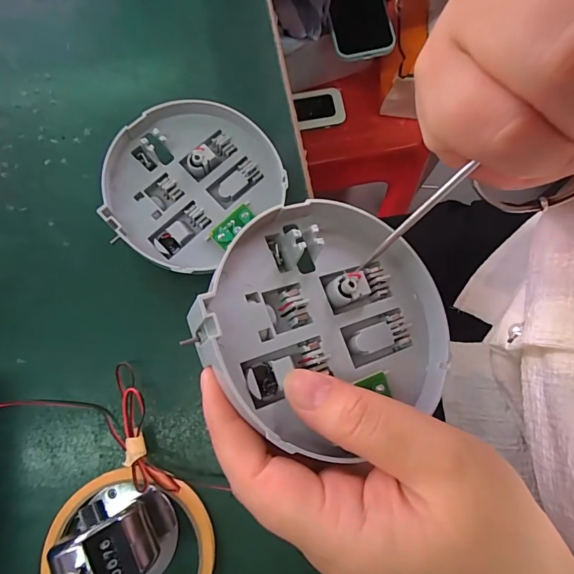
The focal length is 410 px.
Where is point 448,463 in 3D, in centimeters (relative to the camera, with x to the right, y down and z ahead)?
(5.2, 5.7, 13.1)

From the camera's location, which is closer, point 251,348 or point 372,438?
point 372,438

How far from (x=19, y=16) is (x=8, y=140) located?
98mm

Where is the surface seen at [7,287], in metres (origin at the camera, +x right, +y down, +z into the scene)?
(-0.176, 0.000, 0.256)

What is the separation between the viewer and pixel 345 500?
0.437 ft

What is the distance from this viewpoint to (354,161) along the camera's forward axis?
0.61 meters

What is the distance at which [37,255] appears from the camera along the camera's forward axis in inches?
10.24

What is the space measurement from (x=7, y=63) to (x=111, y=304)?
0.19m

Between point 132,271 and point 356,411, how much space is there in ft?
0.59

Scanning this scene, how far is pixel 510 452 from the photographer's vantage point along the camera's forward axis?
300 millimetres

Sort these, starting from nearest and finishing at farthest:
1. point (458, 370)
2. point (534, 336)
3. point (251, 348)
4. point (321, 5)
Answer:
point (251, 348)
point (534, 336)
point (458, 370)
point (321, 5)

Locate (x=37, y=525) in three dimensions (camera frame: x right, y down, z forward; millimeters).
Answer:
(-140, 134, 229)

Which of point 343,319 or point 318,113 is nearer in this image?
point 343,319

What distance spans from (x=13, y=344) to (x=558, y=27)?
292mm

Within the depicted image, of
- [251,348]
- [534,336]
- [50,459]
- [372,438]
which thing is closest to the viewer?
[372,438]

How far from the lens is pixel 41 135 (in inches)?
10.97

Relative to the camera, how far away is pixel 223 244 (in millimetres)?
248

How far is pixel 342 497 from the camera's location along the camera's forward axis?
0.13 m

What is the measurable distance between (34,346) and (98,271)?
58mm

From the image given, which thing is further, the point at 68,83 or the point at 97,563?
the point at 68,83

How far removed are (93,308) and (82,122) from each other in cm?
13.2

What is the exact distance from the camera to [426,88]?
0.12 metres

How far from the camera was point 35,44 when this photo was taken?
294 millimetres
